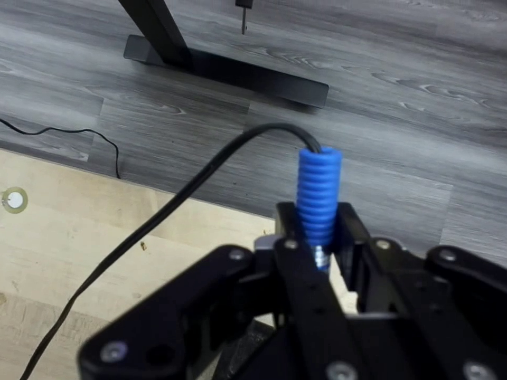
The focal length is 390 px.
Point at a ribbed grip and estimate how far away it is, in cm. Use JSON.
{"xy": [319, 185], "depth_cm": 15.5}
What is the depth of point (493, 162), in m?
1.279
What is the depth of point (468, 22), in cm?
129.2
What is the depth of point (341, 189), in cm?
129.7
